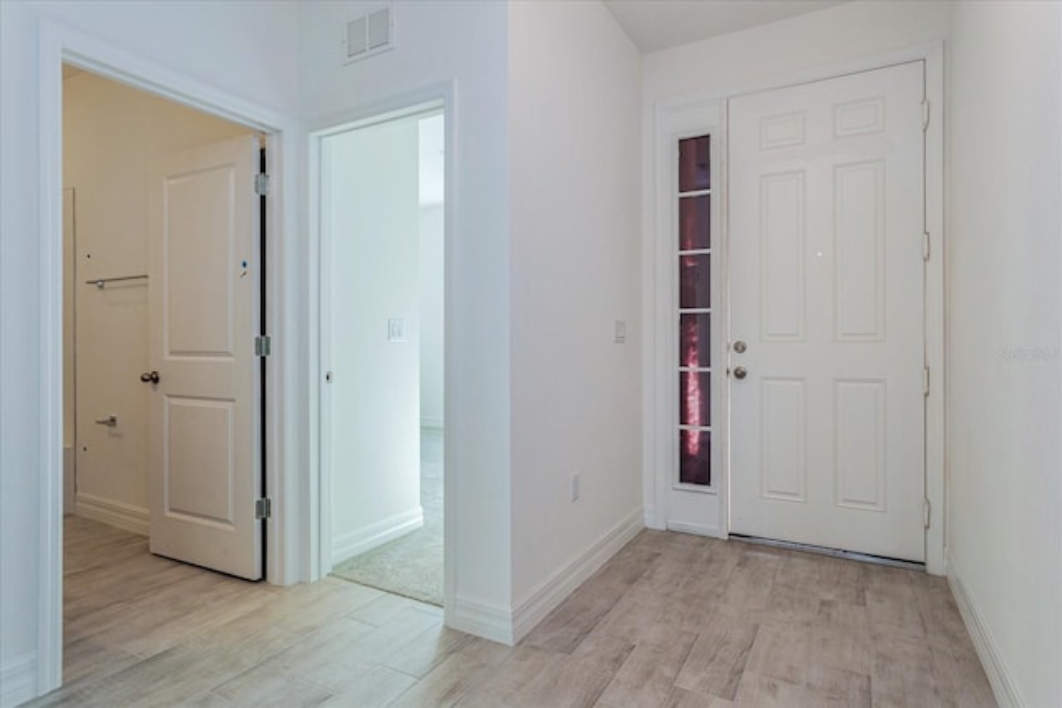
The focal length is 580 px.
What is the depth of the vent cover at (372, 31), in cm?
245.9
